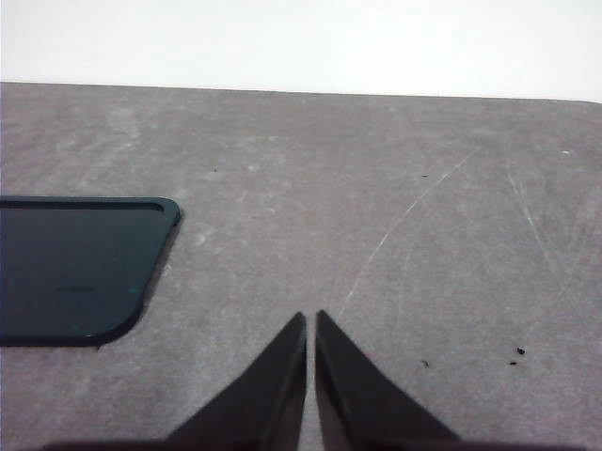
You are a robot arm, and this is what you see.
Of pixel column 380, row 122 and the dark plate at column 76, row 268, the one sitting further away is pixel column 380, row 122.
